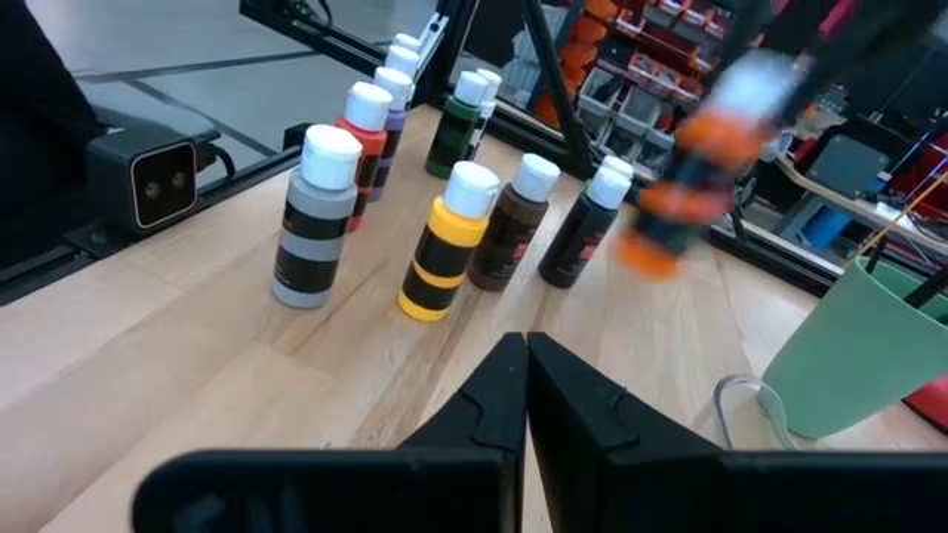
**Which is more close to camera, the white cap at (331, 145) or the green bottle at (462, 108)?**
white cap

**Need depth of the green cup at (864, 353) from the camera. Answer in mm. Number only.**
308

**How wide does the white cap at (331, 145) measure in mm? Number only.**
25

